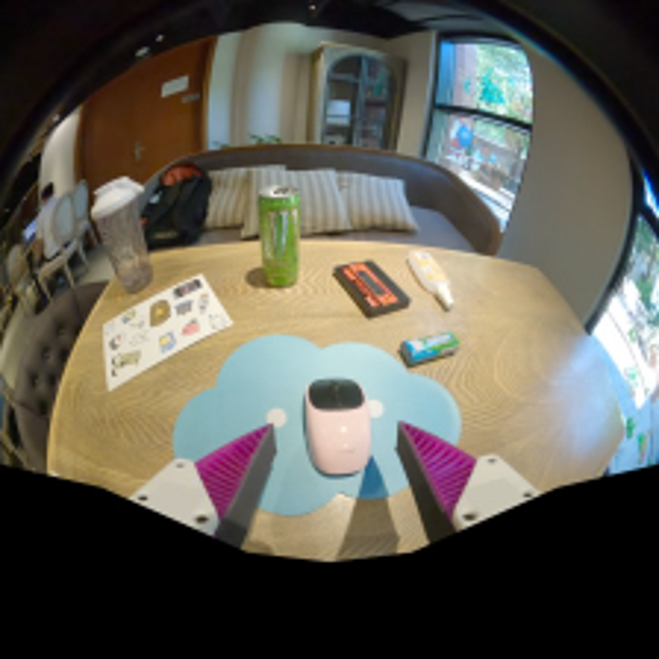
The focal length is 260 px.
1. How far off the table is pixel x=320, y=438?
It's 3.3cm up.
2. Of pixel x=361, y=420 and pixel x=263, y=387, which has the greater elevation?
Pixel x=361, y=420 is higher.
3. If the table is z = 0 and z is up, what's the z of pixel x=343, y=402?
Its height is 3.5cm.
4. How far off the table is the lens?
The camera is at 25.6cm.
